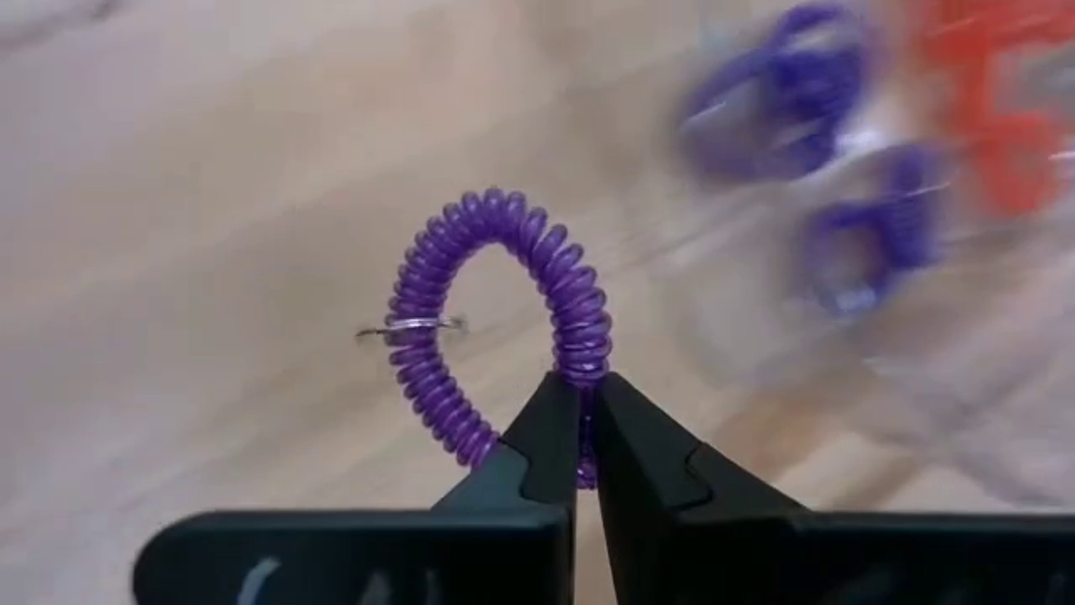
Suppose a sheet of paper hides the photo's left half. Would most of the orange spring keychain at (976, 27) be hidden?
No.
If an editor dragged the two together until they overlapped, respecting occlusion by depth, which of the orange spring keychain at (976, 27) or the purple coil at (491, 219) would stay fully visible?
The purple coil.
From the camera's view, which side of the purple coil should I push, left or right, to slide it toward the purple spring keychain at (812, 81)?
Left.
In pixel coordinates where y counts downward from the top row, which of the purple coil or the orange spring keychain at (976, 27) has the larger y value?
The purple coil.
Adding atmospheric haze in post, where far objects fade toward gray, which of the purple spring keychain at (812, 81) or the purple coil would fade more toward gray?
The purple spring keychain.
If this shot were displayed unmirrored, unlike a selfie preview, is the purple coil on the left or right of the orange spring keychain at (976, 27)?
Left.
